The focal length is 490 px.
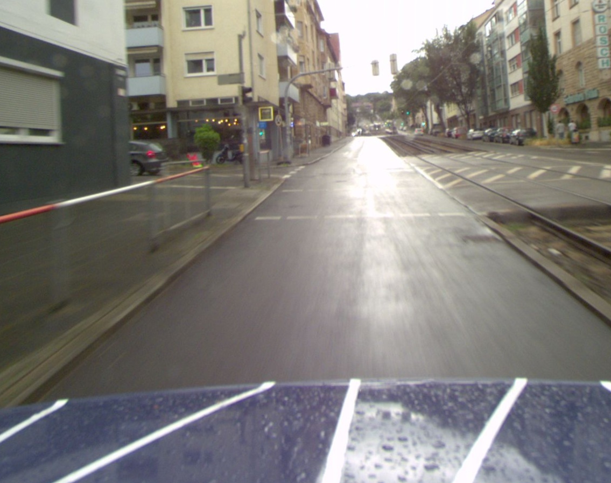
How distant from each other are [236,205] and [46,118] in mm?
4205

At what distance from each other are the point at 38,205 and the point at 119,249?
3.93 meters

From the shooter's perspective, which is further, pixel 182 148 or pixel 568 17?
pixel 568 17

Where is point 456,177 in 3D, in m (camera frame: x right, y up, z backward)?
(3.89, 1.60, -12.17)

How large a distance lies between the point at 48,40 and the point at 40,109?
58.6 inches

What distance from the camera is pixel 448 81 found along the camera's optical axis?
193 ft

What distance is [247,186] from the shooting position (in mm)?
13717

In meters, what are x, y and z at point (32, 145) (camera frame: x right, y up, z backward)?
(-5.25, 1.93, -9.96)

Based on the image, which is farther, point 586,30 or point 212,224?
point 586,30

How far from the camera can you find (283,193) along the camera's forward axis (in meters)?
13.9

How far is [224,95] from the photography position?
27833 millimetres

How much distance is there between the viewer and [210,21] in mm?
31119

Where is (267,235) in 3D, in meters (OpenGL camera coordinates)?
(-0.57, 0.13, -8.30)

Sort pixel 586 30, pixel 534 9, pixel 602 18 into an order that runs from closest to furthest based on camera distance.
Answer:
pixel 602 18 < pixel 586 30 < pixel 534 9

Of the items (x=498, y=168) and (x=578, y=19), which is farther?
(x=578, y=19)

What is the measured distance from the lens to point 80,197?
1147cm

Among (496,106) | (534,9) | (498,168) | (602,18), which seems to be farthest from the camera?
(496,106)

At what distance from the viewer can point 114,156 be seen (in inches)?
502

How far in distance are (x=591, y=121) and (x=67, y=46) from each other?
35.3 m

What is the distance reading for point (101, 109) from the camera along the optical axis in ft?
39.6

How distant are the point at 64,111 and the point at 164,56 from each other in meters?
19.1

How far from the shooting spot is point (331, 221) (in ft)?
30.6

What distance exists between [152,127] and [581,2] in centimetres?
3264
